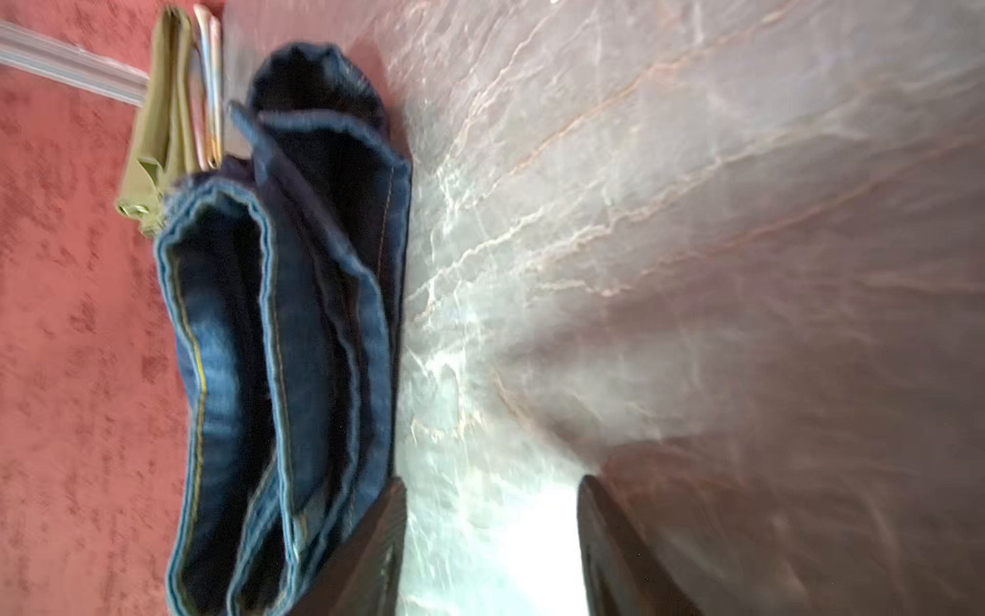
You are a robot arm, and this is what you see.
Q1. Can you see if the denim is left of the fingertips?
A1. yes

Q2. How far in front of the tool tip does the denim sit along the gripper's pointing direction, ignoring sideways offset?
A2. 5.6cm

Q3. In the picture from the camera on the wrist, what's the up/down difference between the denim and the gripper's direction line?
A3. 4.9cm up

